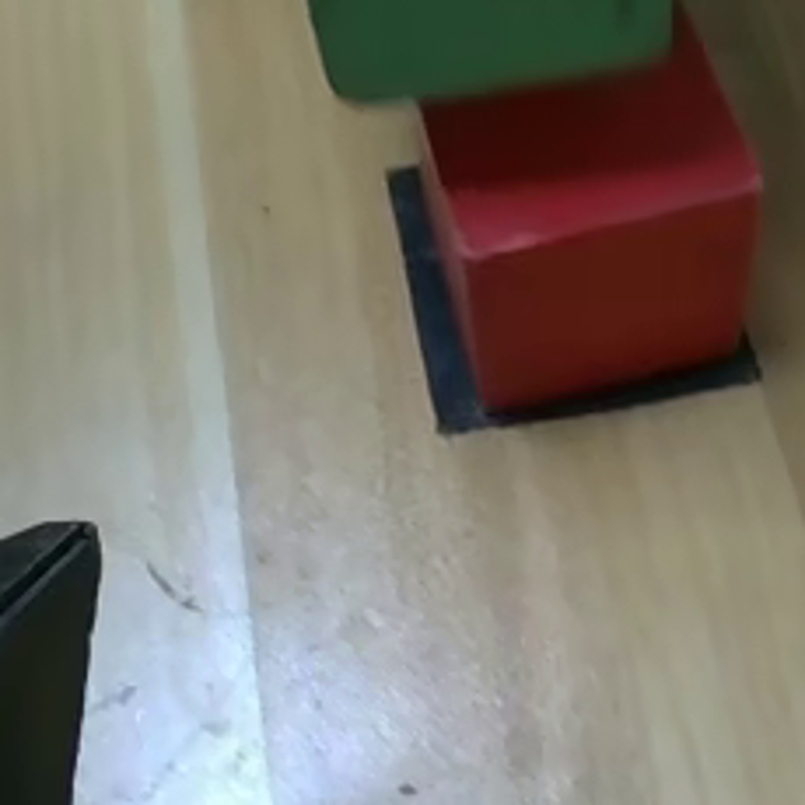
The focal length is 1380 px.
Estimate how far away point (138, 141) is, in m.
0.24
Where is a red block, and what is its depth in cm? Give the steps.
Location: (593, 204)
Endpoints: (445, 262), (758, 173)
Size in the image = √((758 − 445)² + (262 − 173)²) = 325 px
True size ≈ 4.2 cm
Distance from the camera = focal length × true size ÷ size in the image = 1380 × 4.2 ÷ 325 = 17.8 cm
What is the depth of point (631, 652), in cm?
18.8
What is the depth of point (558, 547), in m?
0.20
